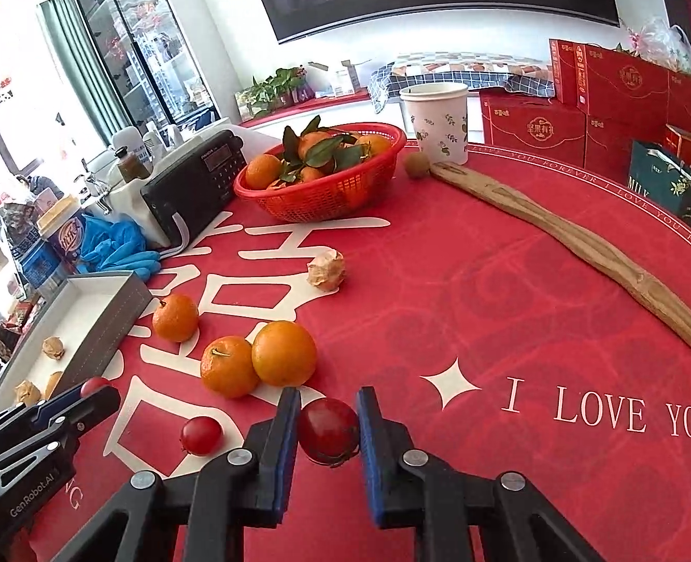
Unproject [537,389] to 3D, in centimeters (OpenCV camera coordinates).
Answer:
(9.2, 4.9, 12.6)

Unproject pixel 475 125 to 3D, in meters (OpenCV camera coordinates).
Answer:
(0.598, -0.723, 1.264)

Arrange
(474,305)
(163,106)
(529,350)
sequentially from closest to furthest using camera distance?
1. (529,350)
2. (474,305)
3. (163,106)

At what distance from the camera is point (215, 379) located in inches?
5.87

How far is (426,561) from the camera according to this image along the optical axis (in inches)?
1.58

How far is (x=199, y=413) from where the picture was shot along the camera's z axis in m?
0.164

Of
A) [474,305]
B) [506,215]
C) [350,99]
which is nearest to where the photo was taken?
[474,305]

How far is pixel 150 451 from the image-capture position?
0.489 feet

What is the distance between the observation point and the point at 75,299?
13.18 inches

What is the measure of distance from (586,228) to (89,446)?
41.7cm

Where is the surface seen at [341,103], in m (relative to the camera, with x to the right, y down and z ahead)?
(-0.008, -0.900, 1.442)

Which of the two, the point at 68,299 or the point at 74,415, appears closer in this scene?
the point at 74,415

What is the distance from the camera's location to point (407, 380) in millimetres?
151

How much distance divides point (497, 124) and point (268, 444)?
1304 mm

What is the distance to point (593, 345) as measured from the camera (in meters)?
0.131

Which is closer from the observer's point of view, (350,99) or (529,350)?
(529,350)

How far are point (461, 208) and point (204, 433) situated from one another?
243 millimetres

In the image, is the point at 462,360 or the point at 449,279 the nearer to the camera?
the point at 462,360

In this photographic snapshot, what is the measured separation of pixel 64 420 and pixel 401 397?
0.181m

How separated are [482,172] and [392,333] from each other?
21.3cm

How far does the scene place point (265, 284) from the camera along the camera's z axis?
238 millimetres

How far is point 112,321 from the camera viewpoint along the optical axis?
0.229 metres

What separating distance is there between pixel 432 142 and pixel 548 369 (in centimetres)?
24.5
